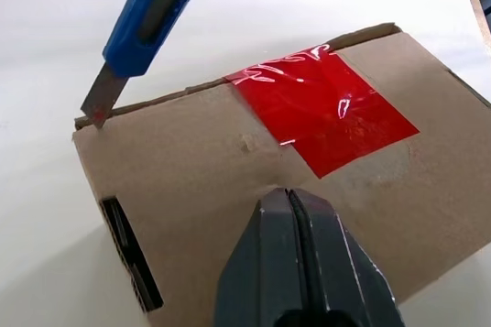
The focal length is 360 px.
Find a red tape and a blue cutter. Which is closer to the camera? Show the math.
Red tape: pixel (327, 109), depth ≈ 12.6 cm
Blue cutter: pixel (148, 13), depth ≈ 8.2 cm
Compare the depths: 8.2 < 12.6
Answer: blue cutter
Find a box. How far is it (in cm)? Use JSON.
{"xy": [200, 188], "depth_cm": 10.4}
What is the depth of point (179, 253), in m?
0.091
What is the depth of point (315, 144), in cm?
11.8
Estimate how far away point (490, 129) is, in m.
0.126
